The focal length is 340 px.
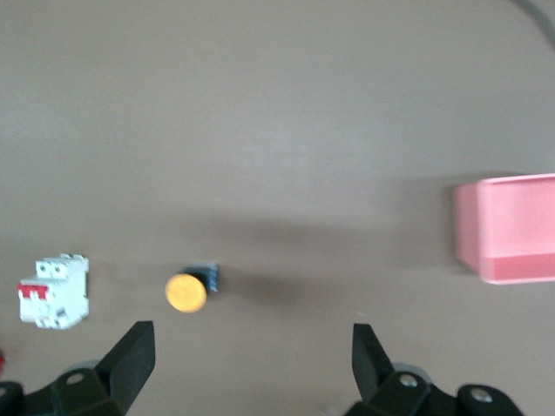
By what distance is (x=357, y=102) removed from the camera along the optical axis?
1.317ft

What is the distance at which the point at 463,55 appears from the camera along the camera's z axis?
0.392 m

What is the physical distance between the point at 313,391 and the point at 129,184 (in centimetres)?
35.2

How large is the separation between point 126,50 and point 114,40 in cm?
1.9

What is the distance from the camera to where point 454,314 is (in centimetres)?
41.5

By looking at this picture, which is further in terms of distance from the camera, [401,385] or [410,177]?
[410,177]

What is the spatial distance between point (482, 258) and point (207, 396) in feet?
1.221

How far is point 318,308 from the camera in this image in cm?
42.1

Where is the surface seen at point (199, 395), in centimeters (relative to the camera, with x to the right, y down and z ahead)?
(-10.1, 24.5, 43.6)

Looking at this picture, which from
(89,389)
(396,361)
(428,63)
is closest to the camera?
(89,389)

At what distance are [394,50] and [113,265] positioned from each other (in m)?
0.433

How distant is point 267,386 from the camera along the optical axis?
0.431m

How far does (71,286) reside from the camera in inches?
15.68

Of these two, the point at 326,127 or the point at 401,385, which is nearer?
the point at 401,385

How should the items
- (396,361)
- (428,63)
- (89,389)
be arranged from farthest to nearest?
(396,361), (428,63), (89,389)

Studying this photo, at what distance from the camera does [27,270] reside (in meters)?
0.432

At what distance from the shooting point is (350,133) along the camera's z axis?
0.404 metres

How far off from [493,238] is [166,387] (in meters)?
0.454

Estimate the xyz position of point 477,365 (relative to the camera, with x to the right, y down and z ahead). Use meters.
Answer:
(0.252, 0.198, 0.419)

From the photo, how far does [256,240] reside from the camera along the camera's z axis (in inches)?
16.46

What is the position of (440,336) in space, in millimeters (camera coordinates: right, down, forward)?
(204, 161, 418)

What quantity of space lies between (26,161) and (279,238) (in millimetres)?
332
